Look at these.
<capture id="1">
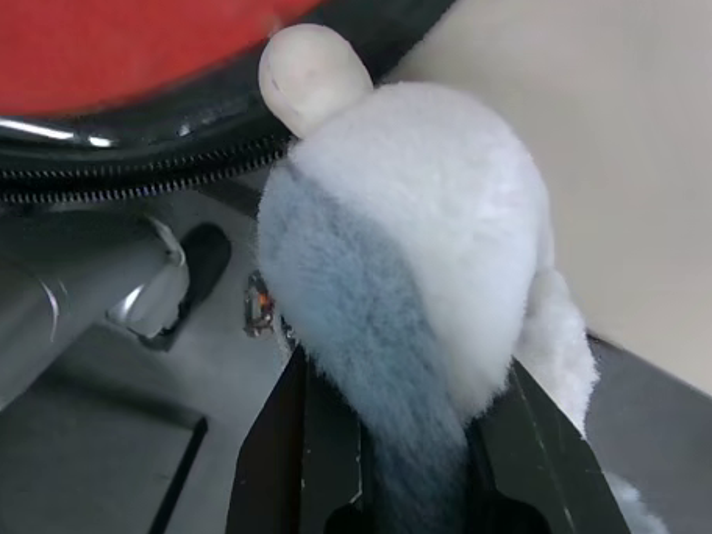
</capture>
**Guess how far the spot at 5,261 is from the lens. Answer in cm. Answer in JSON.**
{"estimate_cm": 32.9}

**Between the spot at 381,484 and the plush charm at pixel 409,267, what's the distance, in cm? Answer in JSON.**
{"estimate_cm": 2.4}

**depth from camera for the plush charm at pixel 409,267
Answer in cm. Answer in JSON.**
{"estimate_cm": 6.7}

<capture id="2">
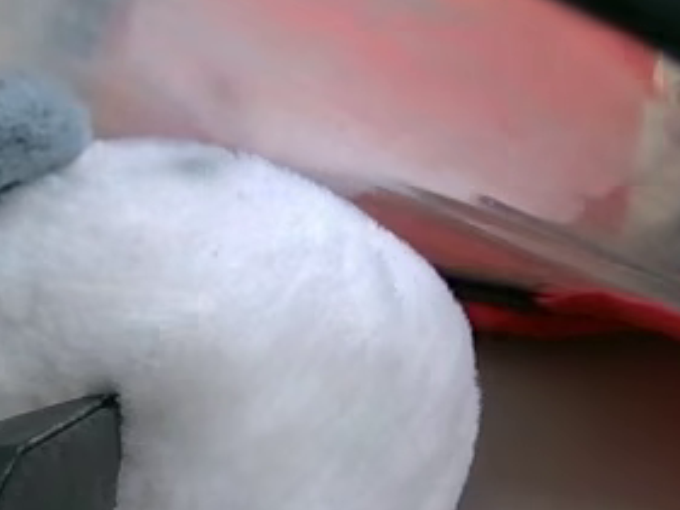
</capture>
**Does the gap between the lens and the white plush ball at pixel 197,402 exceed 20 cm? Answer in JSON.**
{"estimate": false}

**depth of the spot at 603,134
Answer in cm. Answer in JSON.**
{"estimate_cm": 7.8}

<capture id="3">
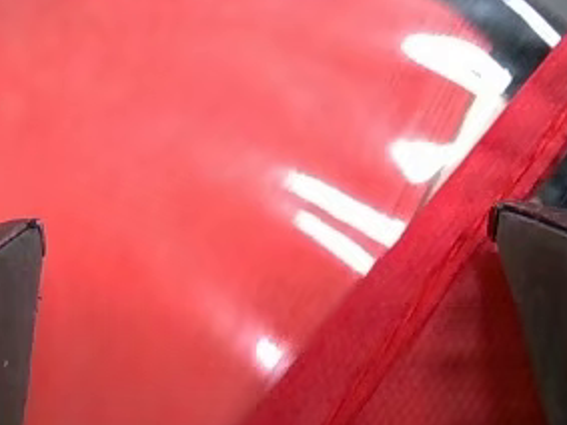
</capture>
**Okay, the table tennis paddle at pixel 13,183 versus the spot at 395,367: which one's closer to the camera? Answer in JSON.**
{"estimate": "spot at 395,367"}

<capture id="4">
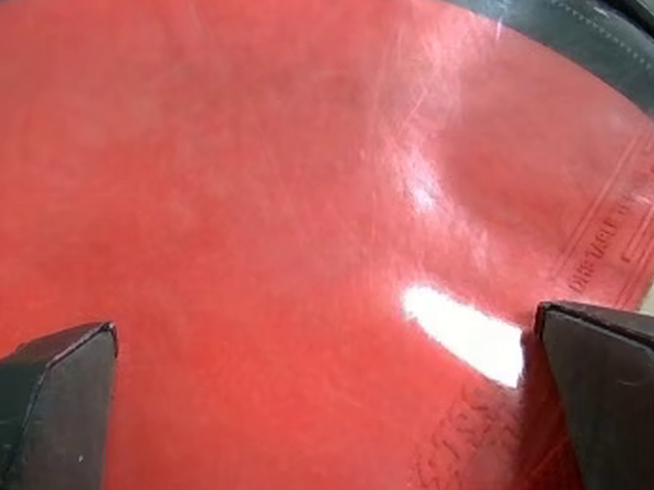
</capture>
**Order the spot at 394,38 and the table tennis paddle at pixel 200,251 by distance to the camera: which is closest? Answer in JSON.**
{"estimate": "table tennis paddle at pixel 200,251"}

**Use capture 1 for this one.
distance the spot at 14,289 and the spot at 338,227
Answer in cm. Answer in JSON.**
{"estimate_cm": 31.1}

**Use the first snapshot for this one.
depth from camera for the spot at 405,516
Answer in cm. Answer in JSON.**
{"estimate_cm": 6.8}

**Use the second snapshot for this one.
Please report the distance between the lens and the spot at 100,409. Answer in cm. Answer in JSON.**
{"estimate_cm": 9.3}

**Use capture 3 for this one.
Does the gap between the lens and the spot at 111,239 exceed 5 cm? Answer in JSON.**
{"estimate": true}

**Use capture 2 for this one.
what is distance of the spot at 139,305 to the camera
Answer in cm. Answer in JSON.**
{"estimate_cm": 9.5}

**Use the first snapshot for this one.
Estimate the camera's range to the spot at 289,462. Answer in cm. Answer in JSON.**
{"estimate_cm": 6.3}

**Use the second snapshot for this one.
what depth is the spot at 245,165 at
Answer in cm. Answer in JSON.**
{"estimate_cm": 10.7}

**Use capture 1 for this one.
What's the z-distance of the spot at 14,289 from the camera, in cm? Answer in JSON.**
{"estimate_cm": 32.1}

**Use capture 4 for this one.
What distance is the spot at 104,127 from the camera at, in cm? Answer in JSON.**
{"estimate_cm": 12.9}

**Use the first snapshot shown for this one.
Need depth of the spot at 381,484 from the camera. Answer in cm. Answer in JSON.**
{"estimate_cm": 6.7}

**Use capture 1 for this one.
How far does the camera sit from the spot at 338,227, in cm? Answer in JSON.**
{"estimate_cm": 6.9}

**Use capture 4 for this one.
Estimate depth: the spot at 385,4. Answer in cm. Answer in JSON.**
{"estimate_cm": 14.8}

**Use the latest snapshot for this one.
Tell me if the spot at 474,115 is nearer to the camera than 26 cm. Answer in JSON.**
{"estimate": true}

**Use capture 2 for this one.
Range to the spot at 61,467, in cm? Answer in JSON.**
{"estimate_cm": 8.1}

